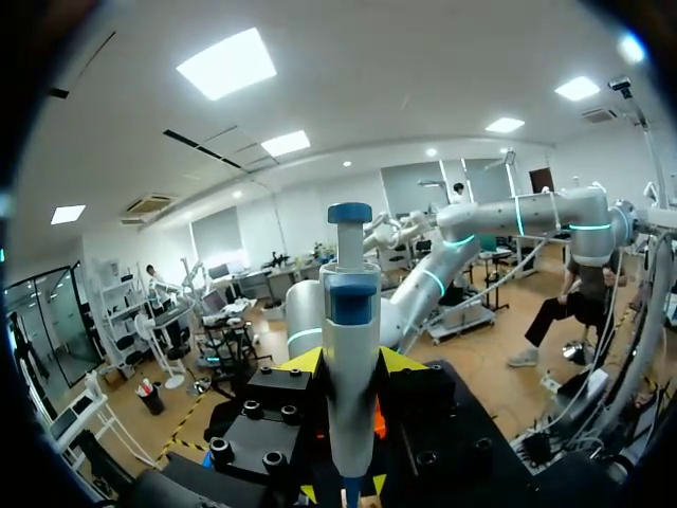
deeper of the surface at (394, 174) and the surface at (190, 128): the surface at (394, 174)
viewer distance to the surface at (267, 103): 1.59 m
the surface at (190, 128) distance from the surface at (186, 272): 1.86 m
